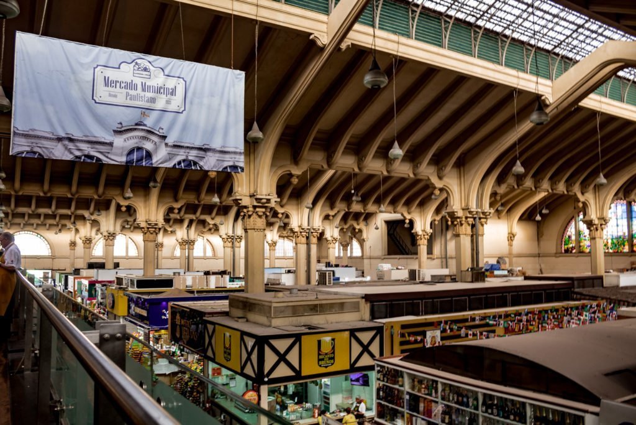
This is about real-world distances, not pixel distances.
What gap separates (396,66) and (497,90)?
4.28 metres

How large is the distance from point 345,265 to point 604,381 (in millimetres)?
34989

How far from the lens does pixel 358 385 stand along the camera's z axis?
14594 millimetres

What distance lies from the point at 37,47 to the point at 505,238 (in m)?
36.3

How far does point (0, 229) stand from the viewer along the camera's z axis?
29.5 metres

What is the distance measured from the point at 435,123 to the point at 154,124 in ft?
41.4

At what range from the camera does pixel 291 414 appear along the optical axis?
1408 cm

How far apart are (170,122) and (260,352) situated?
564cm

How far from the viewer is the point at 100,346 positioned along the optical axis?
5.80 ft

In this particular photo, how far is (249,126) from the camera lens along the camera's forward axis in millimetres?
16719

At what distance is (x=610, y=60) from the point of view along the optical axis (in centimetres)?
1530

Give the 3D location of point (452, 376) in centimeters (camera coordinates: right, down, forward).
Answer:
(251, 306, 941)

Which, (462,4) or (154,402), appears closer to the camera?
(154,402)

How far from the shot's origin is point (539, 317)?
19.0m

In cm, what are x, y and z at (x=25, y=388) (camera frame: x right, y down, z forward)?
(-225, 136, 389)

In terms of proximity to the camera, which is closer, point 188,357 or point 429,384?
point 429,384

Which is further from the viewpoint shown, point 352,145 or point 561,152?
point 561,152

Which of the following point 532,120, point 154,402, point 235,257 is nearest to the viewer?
point 154,402

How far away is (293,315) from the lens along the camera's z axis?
529 inches

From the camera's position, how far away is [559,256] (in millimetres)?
37719

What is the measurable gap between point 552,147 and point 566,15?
24.2ft

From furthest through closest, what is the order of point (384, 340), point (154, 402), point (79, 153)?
point (384, 340), point (79, 153), point (154, 402)

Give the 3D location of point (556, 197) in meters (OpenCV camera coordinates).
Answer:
(17.55, -1.10, 37.06)
